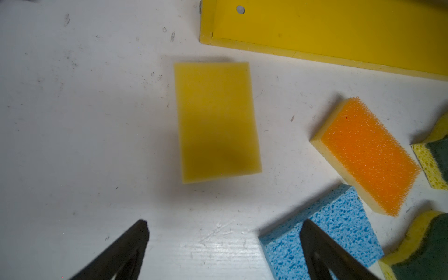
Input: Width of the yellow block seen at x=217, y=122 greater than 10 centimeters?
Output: No.
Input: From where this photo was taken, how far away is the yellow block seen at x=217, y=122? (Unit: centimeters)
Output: 13.8 centimeters.
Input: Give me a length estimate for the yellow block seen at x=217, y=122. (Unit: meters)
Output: 0.096 meters.
